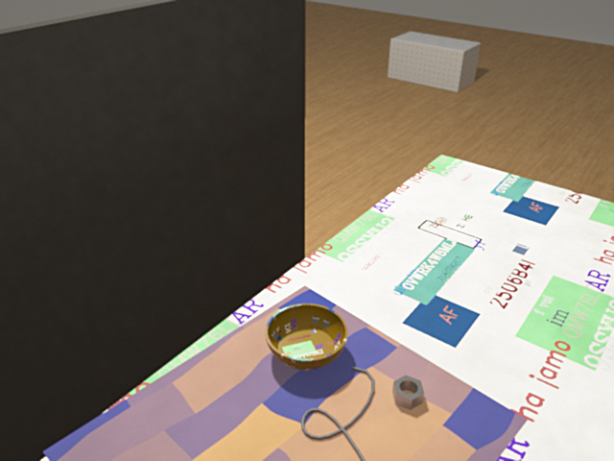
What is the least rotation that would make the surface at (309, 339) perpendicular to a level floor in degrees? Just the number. 90
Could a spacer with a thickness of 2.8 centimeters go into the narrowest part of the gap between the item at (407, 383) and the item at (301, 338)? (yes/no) Yes.
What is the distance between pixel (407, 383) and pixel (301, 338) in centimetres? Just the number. 11.7
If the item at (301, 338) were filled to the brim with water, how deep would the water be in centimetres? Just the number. 2.3
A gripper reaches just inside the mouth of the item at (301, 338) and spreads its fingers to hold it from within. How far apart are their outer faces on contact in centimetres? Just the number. 7.7
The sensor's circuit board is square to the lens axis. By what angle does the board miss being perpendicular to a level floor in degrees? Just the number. 32
